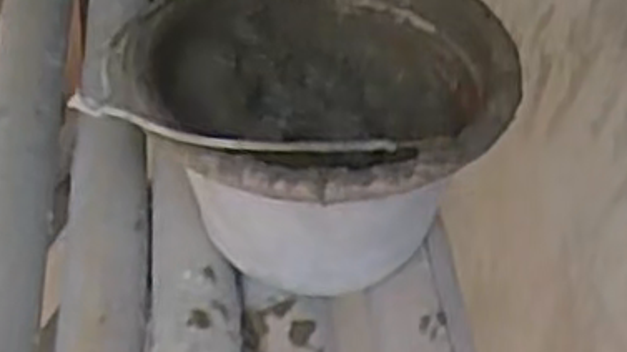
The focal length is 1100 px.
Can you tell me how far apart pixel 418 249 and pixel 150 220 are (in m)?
0.204

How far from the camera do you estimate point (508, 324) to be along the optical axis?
140.0 cm

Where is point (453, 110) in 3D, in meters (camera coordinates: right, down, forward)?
(0.101, -0.047, 0.791)

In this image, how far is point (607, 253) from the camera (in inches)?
43.35

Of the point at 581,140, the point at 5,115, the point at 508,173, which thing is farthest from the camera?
the point at 508,173

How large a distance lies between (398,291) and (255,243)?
0.376 feet

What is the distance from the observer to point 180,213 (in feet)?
2.703

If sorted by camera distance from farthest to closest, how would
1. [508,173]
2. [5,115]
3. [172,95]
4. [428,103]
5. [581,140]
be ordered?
[508,173] > [581,140] > [5,115] > [428,103] > [172,95]

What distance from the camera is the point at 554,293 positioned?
125.3 cm

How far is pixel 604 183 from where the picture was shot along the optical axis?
3.677 ft

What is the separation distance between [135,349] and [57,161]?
0.221 meters

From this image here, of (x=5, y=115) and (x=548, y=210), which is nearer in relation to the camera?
(x=5, y=115)

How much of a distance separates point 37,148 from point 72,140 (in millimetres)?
33

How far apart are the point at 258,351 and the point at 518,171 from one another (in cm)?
71.8

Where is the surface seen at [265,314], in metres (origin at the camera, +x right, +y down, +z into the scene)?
(-0.035, 0.100, 0.789)

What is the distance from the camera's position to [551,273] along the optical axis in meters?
1.264

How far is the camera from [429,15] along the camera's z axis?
2.667ft

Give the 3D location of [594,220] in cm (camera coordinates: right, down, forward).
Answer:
(29.3, 4.6, 113.6)

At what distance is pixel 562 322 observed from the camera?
1222 mm

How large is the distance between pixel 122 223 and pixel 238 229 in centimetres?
12.9

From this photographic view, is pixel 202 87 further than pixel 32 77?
No

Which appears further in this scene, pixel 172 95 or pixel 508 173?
pixel 508 173

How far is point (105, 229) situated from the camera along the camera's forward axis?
32.64 inches
